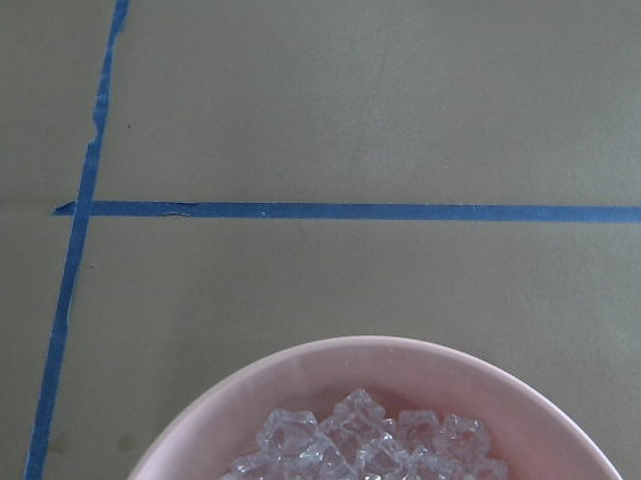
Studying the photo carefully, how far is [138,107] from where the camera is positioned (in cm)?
35.3

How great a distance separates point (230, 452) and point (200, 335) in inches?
3.19

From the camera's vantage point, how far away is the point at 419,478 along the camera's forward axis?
23.7 centimetres

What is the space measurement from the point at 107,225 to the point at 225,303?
91 mm

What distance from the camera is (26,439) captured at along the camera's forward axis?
28.9 centimetres

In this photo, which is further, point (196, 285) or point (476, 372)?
point (196, 285)

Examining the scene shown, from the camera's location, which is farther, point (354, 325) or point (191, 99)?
point (191, 99)

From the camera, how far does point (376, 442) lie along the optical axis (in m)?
0.242

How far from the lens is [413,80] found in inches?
13.77

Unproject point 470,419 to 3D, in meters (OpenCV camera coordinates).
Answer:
(0.069, 0.082, 0.239)

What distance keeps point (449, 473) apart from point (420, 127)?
20.5cm

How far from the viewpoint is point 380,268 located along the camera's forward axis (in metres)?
0.311

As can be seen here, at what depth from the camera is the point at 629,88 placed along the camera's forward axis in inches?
13.43

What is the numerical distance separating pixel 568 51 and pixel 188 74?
25.5cm

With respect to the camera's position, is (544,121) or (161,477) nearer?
(161,477)

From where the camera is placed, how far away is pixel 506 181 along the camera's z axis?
1.064 feet

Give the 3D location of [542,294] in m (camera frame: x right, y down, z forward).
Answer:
(0.127, 0.031, 0.301)

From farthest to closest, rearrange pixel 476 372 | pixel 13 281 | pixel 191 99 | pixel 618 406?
1. pixel 191 99
2. pixel 13 281
3. pixel 618 406
4. pixel 476 372

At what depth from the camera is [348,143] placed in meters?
0.338

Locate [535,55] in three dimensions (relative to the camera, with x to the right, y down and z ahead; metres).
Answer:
(0.143, -0.123, 0.352)

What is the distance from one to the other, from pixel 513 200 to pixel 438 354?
15.4 centimetres

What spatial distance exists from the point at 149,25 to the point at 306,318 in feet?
0.778

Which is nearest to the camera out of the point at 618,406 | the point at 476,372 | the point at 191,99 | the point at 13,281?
the point at 476,372
